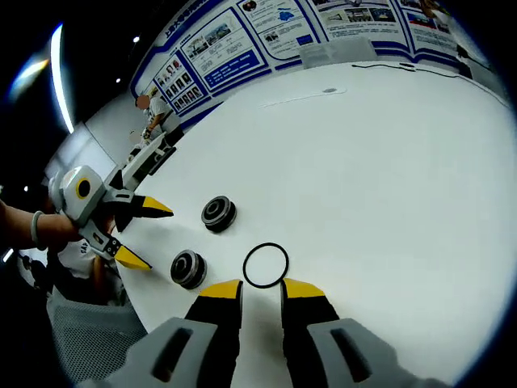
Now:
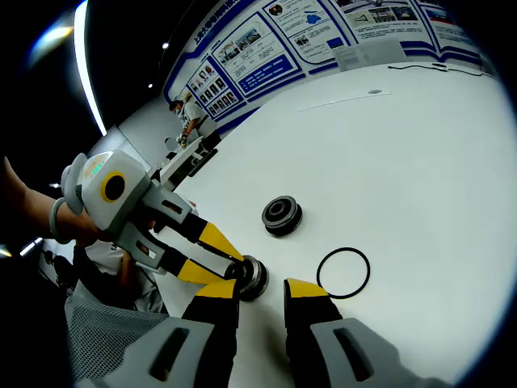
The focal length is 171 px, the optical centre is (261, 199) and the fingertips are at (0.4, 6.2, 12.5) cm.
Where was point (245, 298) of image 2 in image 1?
[188, 287]
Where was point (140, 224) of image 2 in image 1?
[98, 220]
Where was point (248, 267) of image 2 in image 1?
[188, 259]
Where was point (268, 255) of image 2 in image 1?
[207, 249]
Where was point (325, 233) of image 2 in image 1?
[253, 229]
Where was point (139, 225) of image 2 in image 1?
[97, 221]
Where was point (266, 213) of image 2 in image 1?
[204, 212]
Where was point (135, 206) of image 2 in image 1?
[96, 205]
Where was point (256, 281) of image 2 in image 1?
[194, 271]
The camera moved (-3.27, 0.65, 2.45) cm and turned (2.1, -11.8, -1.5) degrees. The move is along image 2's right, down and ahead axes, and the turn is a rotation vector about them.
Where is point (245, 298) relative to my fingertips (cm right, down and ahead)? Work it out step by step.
In image 1: (188, 287)
Lens distortion: too large to triangulate
Estimated depth: about 13.6 cm
Right of the camera: about -1.4 cm
Down from the camera: about 8.9 cm
From the fingertips = (right, down, depth) - fingertips = (-1.4, 8.9, 13.6) - (0.4, 6.2, 12.5) = (-1.8, 2.7, 1.1) cm
If I closed now, would that point be between the fingertips? no
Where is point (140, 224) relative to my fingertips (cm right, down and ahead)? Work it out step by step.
In image 1: (98, 220)
Lens distortion: too large to triangulate
Estimated depth: about 14.9 cm
Right of the camera: about -13.1 cm
Down from the camera: about 2.6 cm
From the fingertips = (right, down, depth) - fingertips = (-13.1, 2.6, 14.9) - (0.4, 6.2, 12.5) = (-13.5, -3.6, 2.4) cm
If I closed now, would that point be between the fingertips? no
